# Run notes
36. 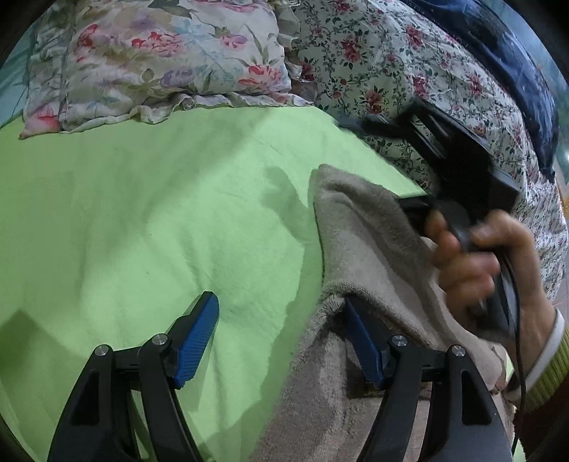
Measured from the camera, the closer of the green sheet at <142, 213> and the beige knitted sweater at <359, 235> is the green sheet.
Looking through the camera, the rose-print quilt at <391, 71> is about 26.0 centimetres away.
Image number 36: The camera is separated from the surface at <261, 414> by 8.2 centimetres.
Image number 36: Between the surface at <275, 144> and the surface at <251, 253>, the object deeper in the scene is the surface at <275, 144>.
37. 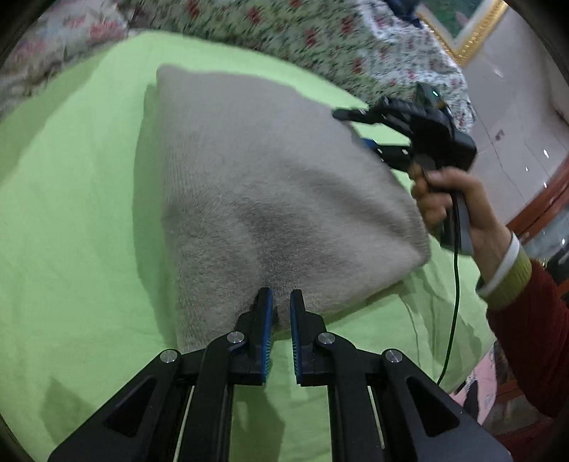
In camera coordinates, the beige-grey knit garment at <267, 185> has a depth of 13.5 centimetres.
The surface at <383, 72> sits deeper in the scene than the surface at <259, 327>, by 36.1 centimetres.
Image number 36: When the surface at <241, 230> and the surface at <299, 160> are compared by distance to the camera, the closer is the surface at <241, 230>.
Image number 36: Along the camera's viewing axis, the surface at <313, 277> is 15.1 centimetres out.
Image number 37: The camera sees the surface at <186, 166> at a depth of 11.3 centimetres.
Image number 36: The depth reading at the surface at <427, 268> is 16.4 centimetres.
